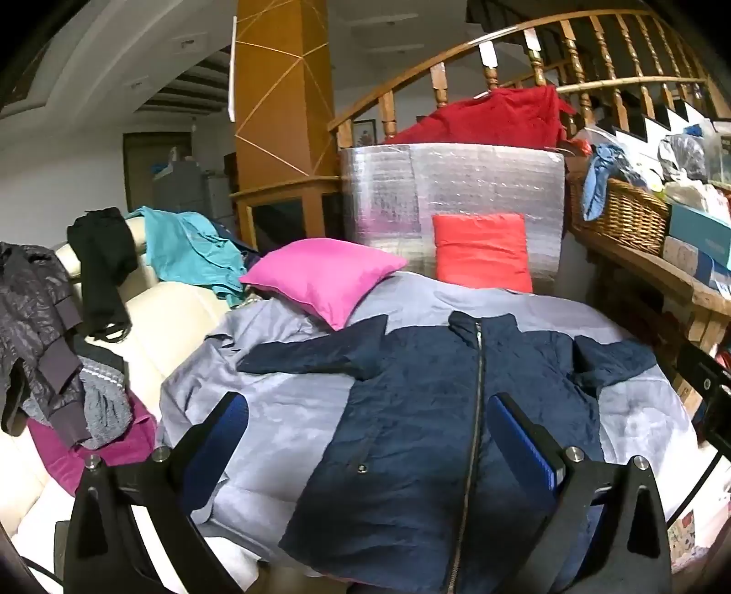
the spot at <366, 118> camera depth: 384 cm.
the spot at <163, 133> camera depth: 302 cm.
the spot at <321, 291> camera depth: 73 cm.
the spot at <501, 374> camera depth: 51 cm.
the spot at <389, 499> camera depth: 30 cm.
the spot at <345, 170> camera depth: 116 cm.
the spot at <514, 215> depth: 103 cm.
